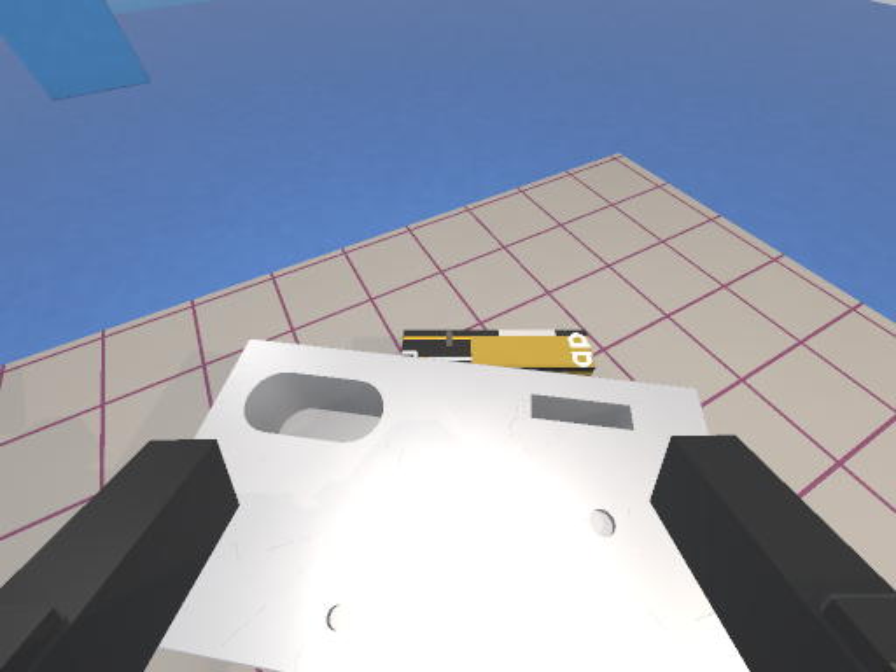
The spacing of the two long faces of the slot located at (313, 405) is 27 millimeters.
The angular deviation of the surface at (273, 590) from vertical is 90°.
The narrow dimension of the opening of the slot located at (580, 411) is 11 millimeters.
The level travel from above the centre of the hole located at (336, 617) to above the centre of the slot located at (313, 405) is 73 millimeters.
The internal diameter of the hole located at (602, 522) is 9 millimeters.
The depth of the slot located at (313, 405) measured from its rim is 36 millimeters.
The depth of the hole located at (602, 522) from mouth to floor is 3 millimeters.
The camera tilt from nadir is 37°.
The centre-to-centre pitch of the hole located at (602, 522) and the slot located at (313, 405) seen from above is 115 millimeters.
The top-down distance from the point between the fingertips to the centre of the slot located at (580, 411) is 65 millimeters.
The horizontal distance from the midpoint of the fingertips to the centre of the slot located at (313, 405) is 69 millimeters.
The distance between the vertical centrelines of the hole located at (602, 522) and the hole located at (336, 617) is 89 millimeters.
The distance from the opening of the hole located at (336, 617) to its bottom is 4 millimeters.
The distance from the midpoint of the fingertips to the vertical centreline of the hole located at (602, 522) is 52 millimeters.
